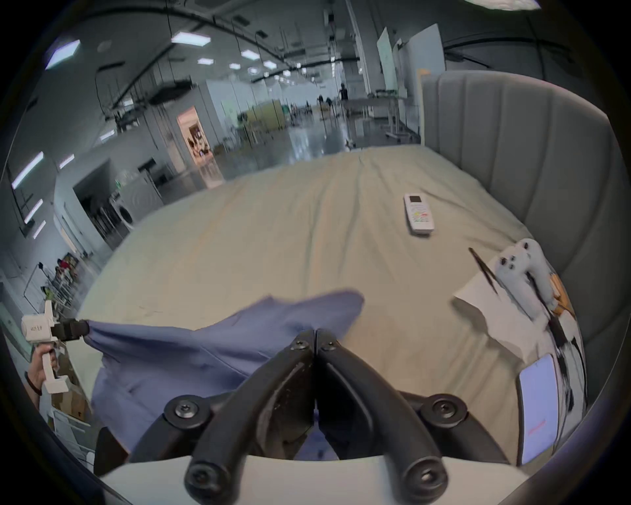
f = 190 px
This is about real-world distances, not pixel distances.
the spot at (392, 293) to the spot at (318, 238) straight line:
18.8 centimeters
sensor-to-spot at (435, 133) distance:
55.3 centimeters
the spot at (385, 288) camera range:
26.8 centimeters
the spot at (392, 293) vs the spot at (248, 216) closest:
the spot at (392, 293)
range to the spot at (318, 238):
38.2 centimeters
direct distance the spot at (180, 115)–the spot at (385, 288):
865.0 centimeters
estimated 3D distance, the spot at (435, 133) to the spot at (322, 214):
62.0 centimeters
